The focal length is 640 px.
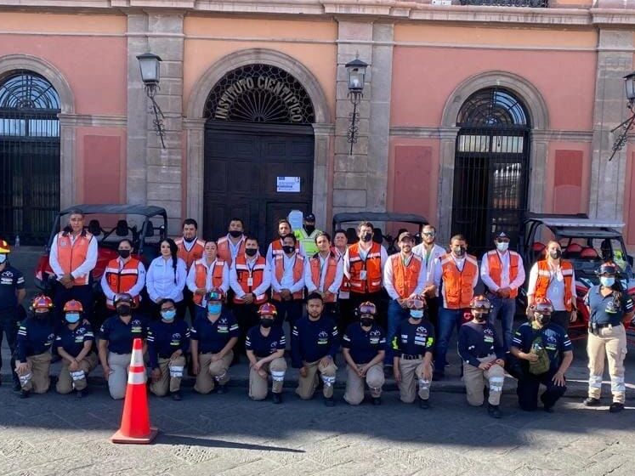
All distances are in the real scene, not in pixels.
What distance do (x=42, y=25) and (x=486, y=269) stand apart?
1016 centimetres

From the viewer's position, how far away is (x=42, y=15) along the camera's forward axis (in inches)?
511

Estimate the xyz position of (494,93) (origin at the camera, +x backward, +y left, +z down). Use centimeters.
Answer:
(-1360, -375, -306)

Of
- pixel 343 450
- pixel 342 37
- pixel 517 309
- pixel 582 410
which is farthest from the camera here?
pixel 342 37

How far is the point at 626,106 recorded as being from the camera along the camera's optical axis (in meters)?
13.0

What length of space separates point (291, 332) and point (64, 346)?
267cm

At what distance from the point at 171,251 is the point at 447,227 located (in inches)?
267

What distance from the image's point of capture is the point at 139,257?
9.39 m

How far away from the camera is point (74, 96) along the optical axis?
13055mm

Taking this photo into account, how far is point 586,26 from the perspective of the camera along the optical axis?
43.0ft

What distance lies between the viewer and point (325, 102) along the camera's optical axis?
42.9 feet

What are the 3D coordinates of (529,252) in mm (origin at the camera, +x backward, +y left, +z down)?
(-10551, -3485, 245)

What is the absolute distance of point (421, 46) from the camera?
43.2 ft

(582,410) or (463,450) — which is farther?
(582,410)

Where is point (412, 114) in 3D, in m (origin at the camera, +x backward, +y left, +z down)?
(-13.26, -1.97, -2.56)

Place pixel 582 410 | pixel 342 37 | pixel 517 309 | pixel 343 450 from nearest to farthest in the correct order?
pixel 343 450
pixel 582 410
pixel 517 309
pixel 342 37

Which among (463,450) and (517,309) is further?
(517,309)

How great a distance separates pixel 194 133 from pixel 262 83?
1.76 meters

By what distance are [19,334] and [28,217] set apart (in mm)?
6927

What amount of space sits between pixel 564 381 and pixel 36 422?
566cm

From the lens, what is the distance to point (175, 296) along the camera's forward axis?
830 centimetres

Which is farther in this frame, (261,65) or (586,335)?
(261,65)

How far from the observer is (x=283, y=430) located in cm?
632
